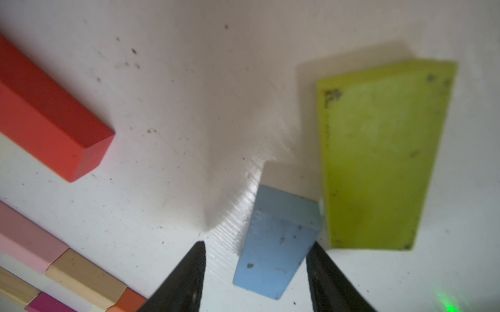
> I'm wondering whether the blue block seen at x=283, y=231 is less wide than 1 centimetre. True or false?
False
